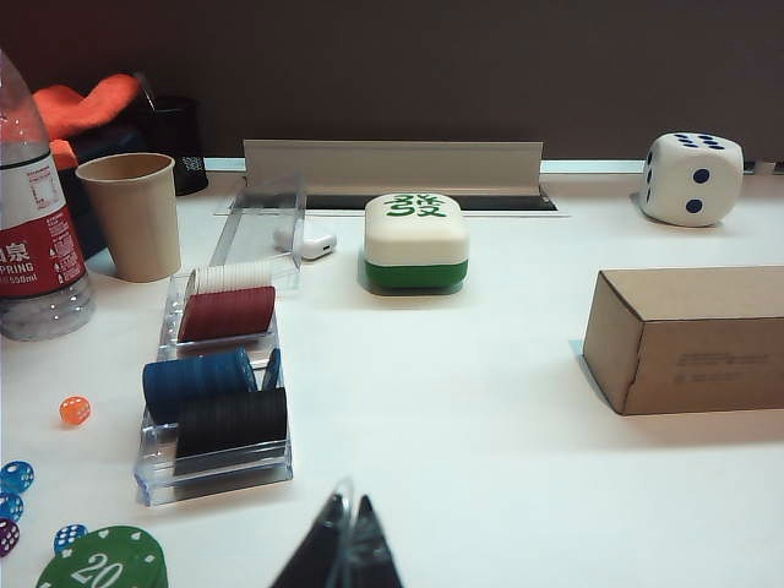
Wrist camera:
Operator: A tool is carried from the big white die at (692, 172) straight over to the paper cup. Does it head left or right in the picture?
Robot: Left.
Operator: If you widened the canvas to add room next to the big white die at (692, 172) on the side away from the paper cup, which edge would you extend, left or right?
Robot: Right.
